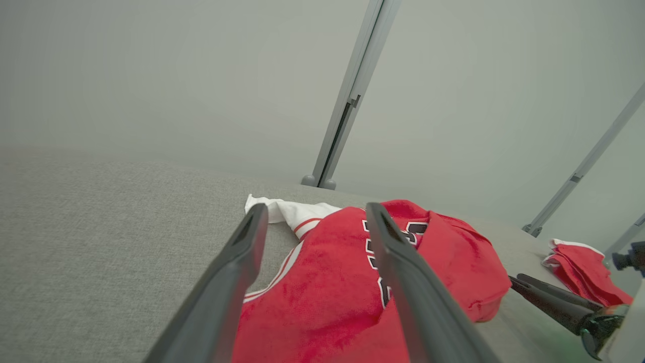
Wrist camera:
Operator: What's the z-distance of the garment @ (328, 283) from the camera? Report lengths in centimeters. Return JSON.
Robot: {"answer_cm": 17.8}
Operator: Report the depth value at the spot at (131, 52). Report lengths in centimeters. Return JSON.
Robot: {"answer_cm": 51.8}
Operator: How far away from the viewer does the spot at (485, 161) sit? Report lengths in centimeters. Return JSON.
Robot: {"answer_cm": 85.3}
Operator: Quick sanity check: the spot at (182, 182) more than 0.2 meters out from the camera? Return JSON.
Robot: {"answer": true}
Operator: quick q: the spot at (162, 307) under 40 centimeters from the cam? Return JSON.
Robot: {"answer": true}
